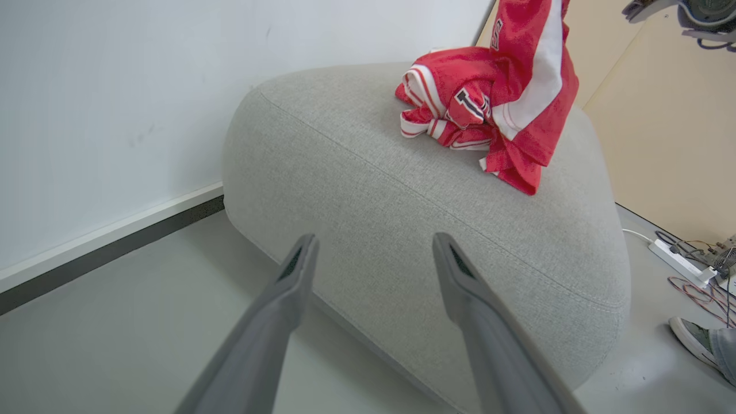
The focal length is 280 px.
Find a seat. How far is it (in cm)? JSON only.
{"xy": [402, 190], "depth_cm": 29.9}
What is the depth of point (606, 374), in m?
0.582
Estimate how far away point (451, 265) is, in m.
0.090
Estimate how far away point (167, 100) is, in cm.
40.5
